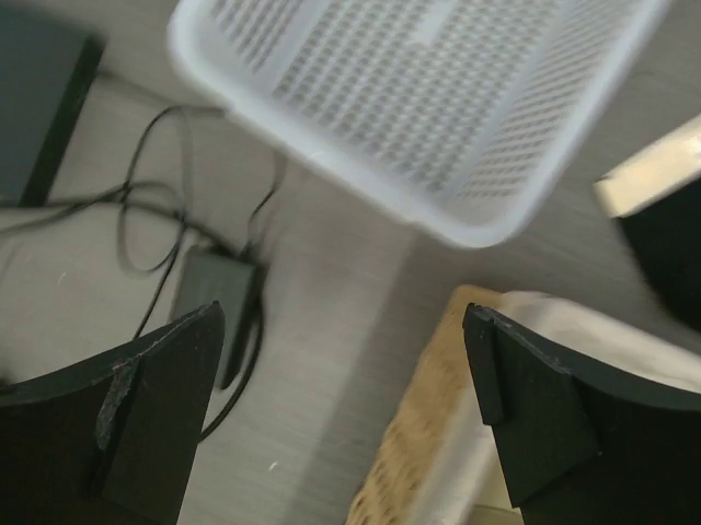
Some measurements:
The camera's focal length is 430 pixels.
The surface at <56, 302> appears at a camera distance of 0.38 m.
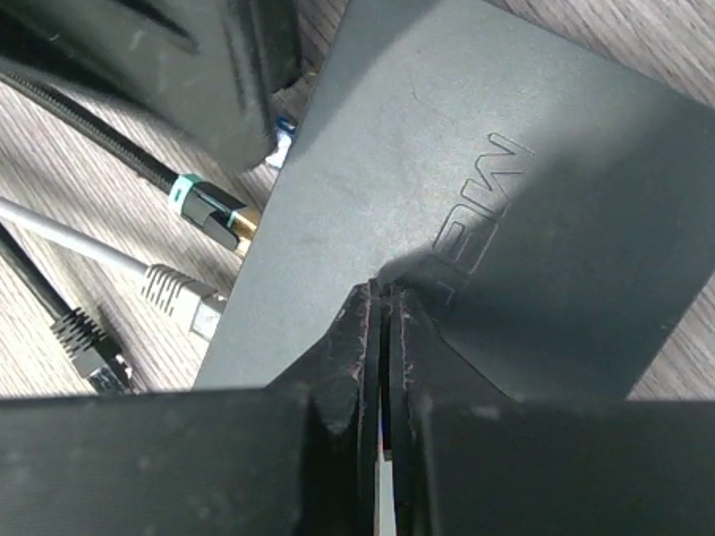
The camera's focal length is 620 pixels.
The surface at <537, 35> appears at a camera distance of 0.12 m.
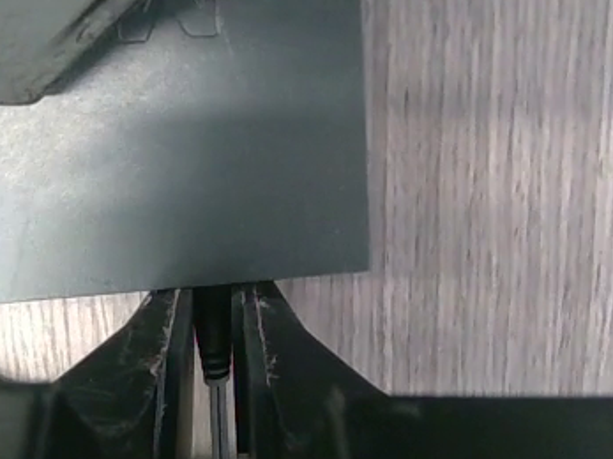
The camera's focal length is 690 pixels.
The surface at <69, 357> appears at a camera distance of 0.15 m.
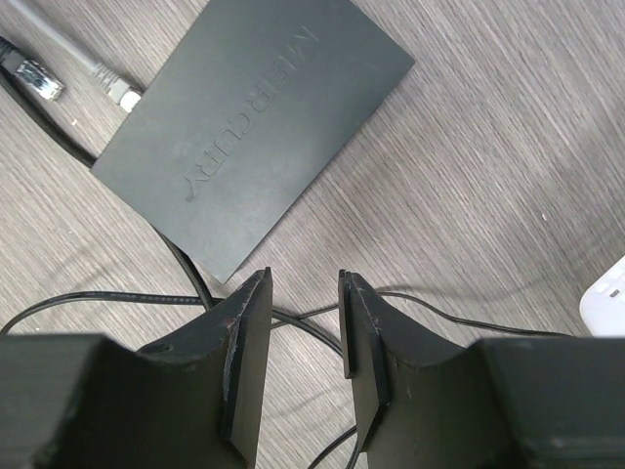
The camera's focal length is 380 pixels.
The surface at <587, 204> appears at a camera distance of 0.22 m.
